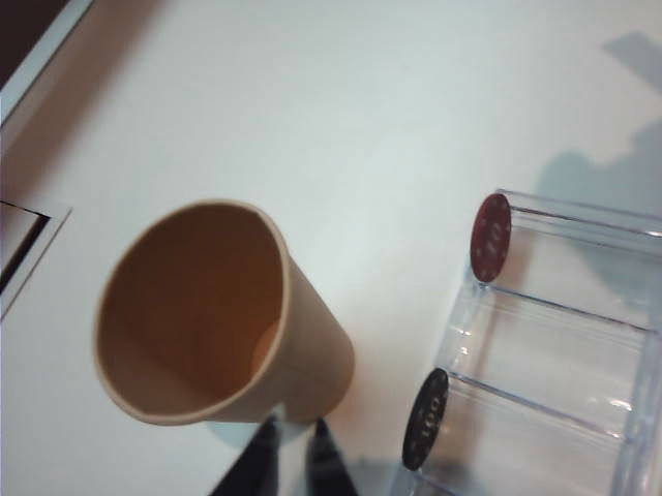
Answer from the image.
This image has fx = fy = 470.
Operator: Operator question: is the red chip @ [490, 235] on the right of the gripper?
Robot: yes
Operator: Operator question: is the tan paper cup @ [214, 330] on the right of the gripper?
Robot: no
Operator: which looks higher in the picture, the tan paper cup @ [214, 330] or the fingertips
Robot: the tan paper cup @ [214, 330]
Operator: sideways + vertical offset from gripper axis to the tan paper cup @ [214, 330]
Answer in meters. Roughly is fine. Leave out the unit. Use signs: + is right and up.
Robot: -0.05, -0.05
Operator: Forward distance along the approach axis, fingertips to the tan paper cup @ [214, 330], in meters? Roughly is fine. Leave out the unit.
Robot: 0.10
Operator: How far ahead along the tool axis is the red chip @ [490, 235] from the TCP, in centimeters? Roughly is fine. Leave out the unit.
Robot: 11
